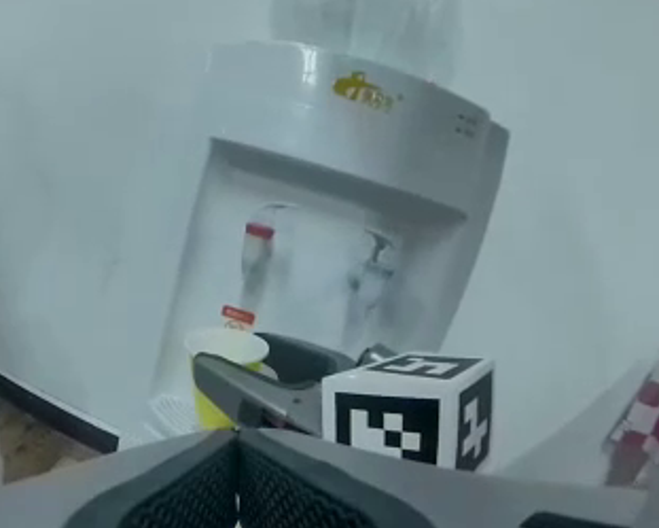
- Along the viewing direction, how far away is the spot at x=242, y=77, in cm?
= 25.8
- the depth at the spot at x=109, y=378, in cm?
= 56.5
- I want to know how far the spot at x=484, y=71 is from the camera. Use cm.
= 57.9
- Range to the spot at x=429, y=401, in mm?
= 144
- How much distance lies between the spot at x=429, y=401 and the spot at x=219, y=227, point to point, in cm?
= 23.1
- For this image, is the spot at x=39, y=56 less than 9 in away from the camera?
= no
